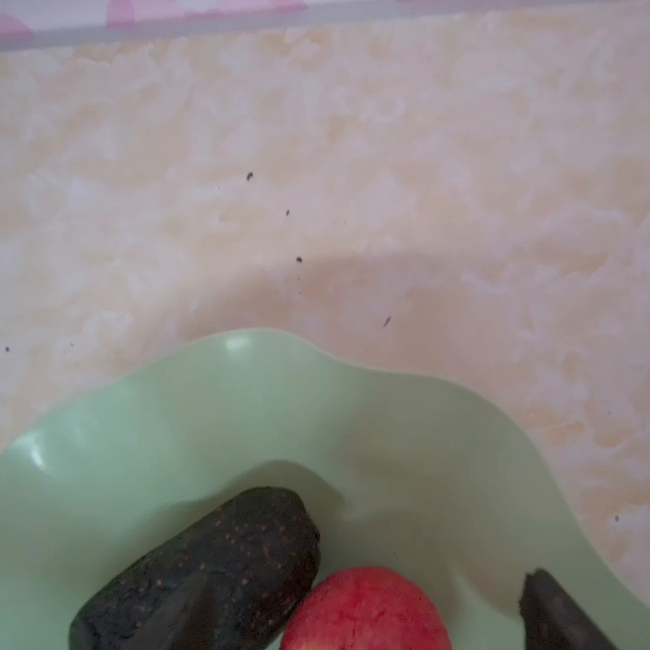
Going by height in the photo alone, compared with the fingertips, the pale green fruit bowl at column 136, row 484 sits higher.
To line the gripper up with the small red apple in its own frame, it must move 4 cm down.
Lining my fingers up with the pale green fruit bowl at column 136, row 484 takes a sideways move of 7 cm to the left.
